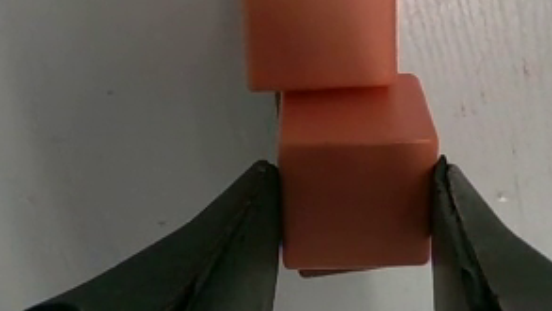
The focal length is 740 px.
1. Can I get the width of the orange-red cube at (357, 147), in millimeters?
29 millimeters
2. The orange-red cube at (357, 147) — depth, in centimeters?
13.8 centimeters
